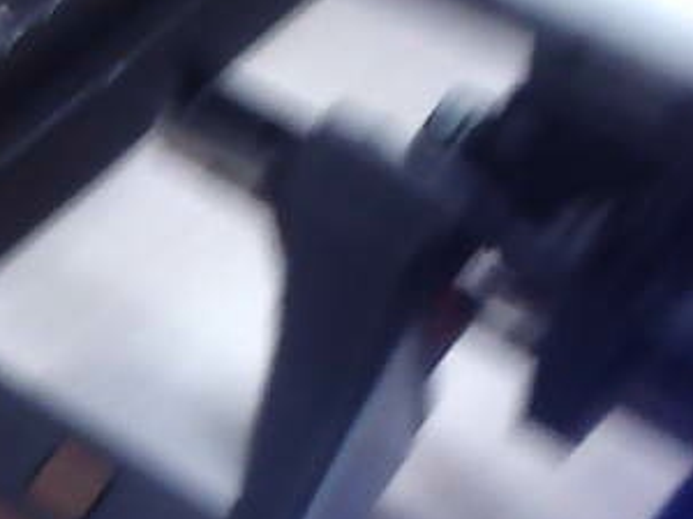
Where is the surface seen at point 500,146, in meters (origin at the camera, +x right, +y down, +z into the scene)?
(0.023, -0.017, 0.160)

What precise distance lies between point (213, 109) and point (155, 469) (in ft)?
0.274

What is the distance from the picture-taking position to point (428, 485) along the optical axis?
25.0cm

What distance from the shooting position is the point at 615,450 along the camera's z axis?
25.4 centimetres

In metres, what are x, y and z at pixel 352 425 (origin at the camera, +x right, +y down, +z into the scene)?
(0.001, 0.023, 0.145)

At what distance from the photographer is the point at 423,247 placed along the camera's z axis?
0.143 m

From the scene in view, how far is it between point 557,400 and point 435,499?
0.316 ft

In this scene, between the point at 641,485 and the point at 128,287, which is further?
the point at 128,287

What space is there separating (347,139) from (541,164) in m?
0.031

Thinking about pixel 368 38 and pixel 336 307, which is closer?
pixel 336 307

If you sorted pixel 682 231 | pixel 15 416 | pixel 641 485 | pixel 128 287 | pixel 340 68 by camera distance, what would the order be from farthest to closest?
1. pixel 340 68
2. pixel 128 287
3. pixel 641 485
4. pixel 15 416
5. pixel 682 231

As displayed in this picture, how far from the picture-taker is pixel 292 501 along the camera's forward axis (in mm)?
144

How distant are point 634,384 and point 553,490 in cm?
10.1

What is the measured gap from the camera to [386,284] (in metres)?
0.144

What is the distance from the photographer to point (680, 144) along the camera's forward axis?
0.473 feet

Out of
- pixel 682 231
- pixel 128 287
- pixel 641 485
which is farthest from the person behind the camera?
pixel 128 287

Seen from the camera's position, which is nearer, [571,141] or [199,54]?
[571,141]

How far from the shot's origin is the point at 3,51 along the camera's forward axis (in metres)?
0.251

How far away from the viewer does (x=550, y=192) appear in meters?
0.160

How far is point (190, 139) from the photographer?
18.2 cm

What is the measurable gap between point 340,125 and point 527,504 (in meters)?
0.132

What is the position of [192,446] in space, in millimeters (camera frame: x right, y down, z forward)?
(-38, 46, 254)

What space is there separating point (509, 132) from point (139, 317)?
0.459ft
